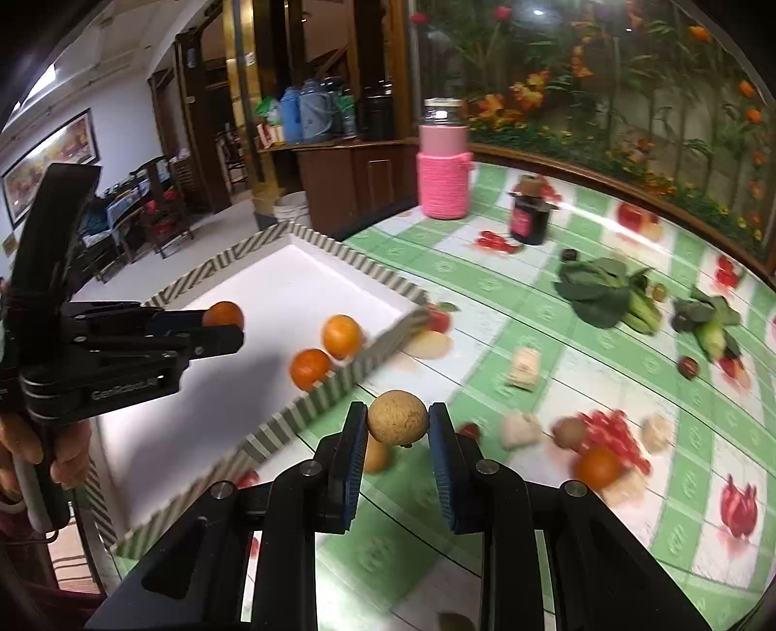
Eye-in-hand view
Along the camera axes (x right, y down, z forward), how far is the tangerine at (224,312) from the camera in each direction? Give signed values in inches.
(-4.4, -0.6, 6.8)
